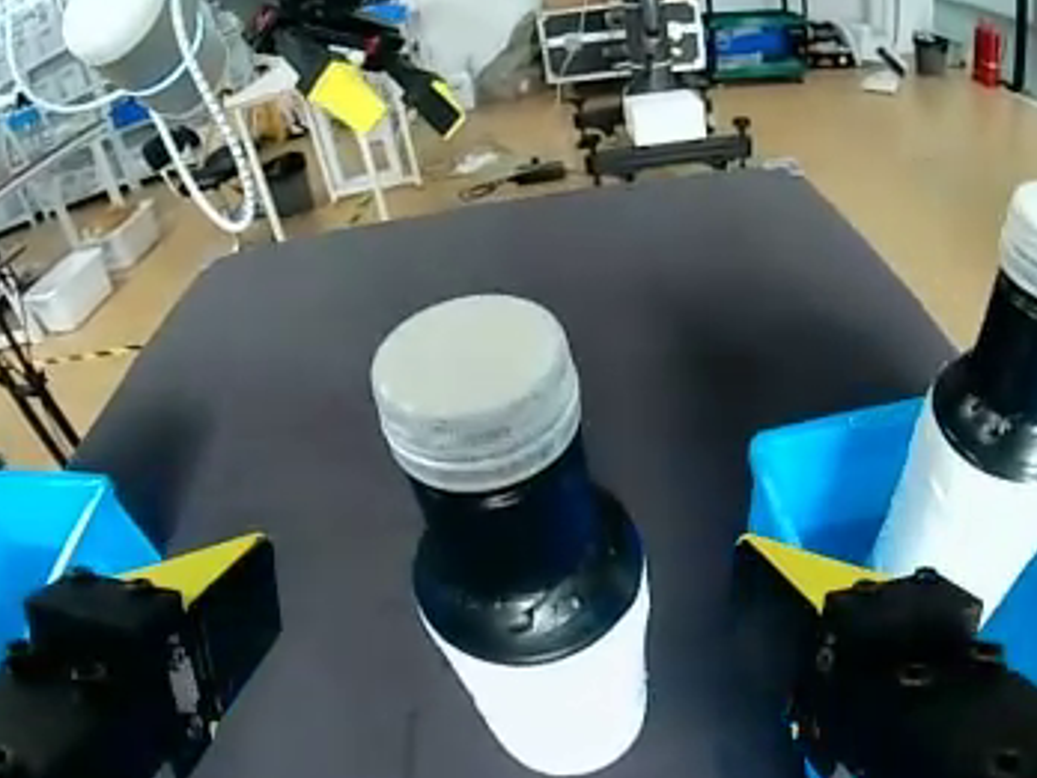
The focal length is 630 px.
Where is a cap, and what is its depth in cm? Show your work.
Location: (478, 383)
Endpoints: (379, 418), (572, 370)
Apparent size = √((572 - 379)² + (418 - 370)²) = 199 px
Actual size ≈ 3.8 cm
Distance from the camera = focal length · actual size / apparent size = 630 · 3.8 / 199 = 12.0 cm
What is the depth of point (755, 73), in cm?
340.8
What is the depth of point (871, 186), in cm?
217.4
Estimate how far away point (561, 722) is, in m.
0.170
